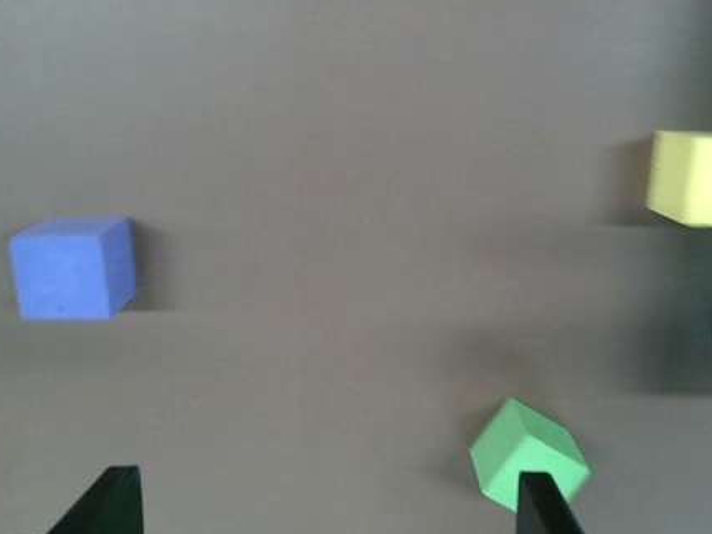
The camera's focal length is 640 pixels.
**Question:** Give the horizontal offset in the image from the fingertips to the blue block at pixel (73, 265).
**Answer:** 193 mm left

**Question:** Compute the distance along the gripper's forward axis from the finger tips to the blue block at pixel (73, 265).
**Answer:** 275 mm

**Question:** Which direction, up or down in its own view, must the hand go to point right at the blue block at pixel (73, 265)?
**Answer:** up

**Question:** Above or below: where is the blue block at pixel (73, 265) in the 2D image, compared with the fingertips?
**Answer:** above

